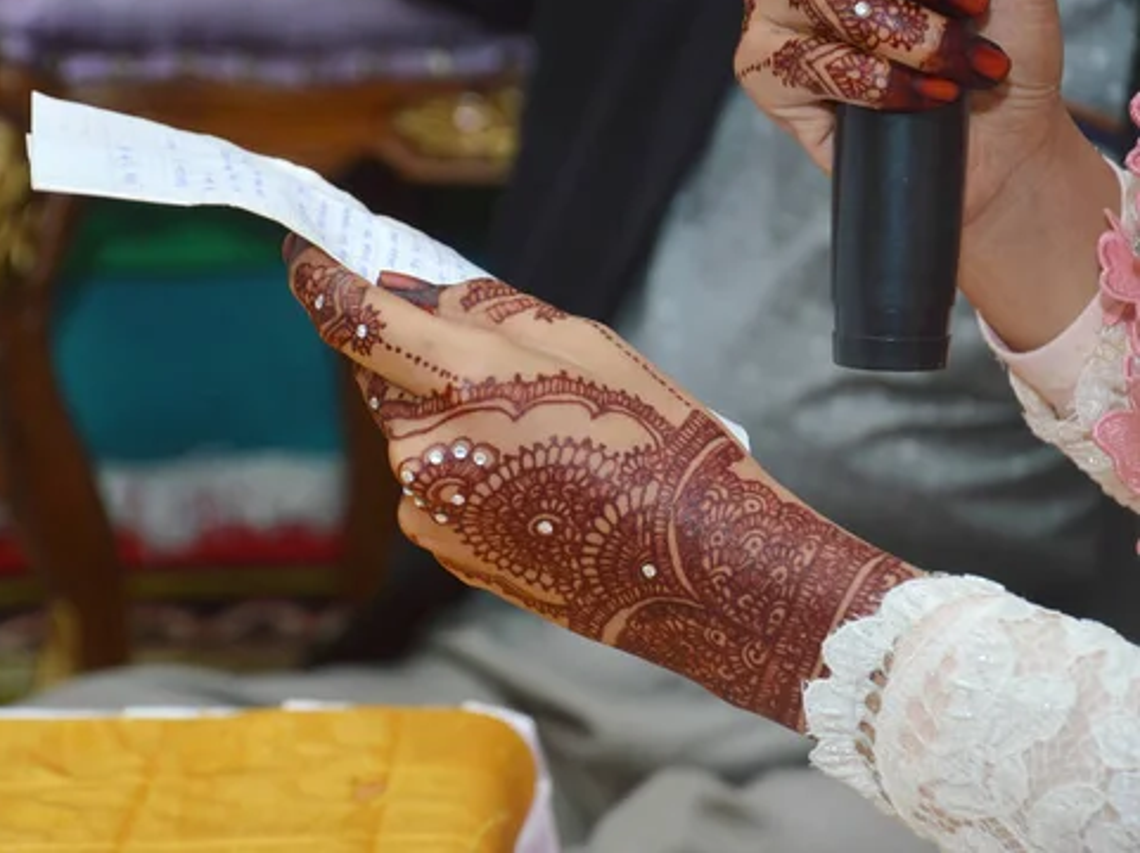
The segment joining the folded white paper at pixel (228, 178) and the lace cuff at pixel (868, 681) has a length of 267 millimetres.
